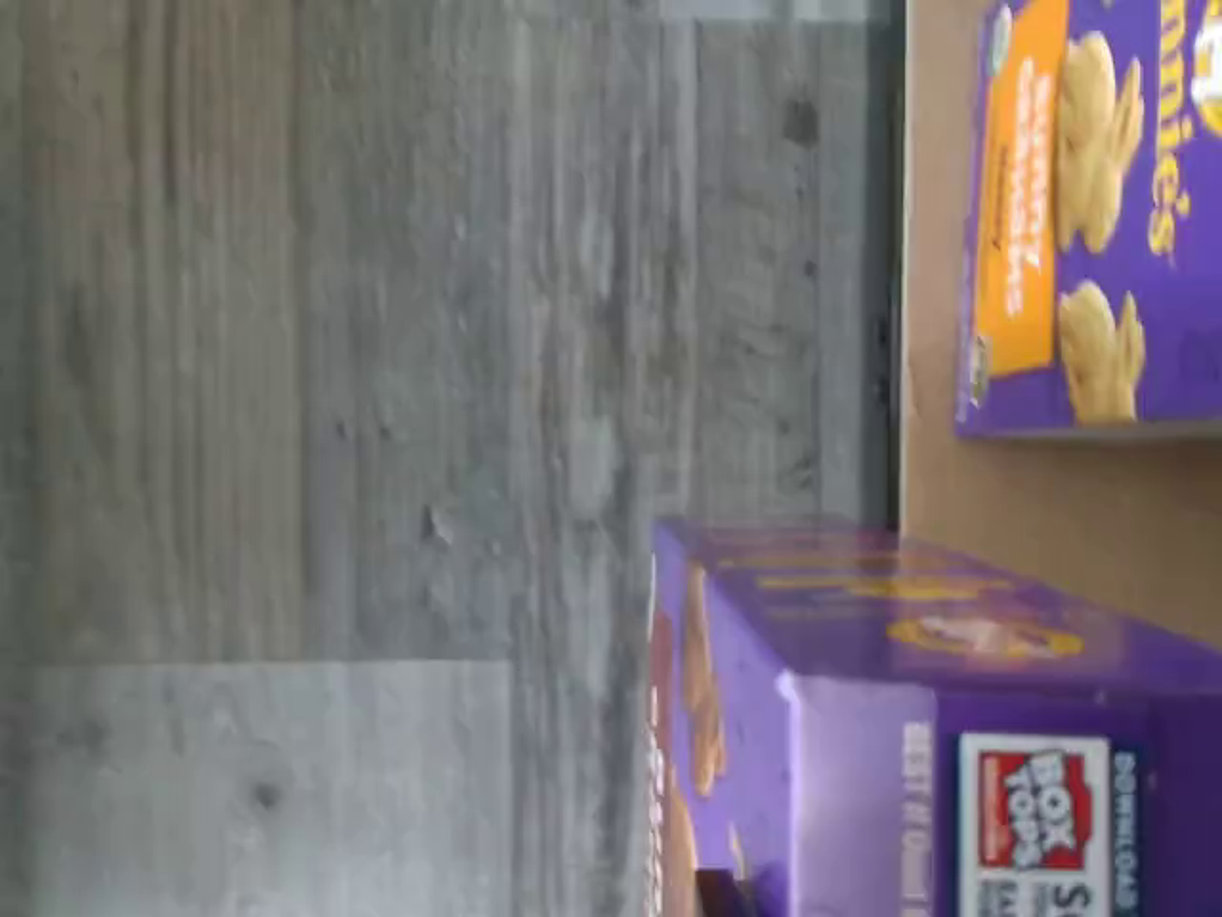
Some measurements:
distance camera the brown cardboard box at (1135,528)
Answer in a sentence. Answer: Its depth is about 38.9 cm.
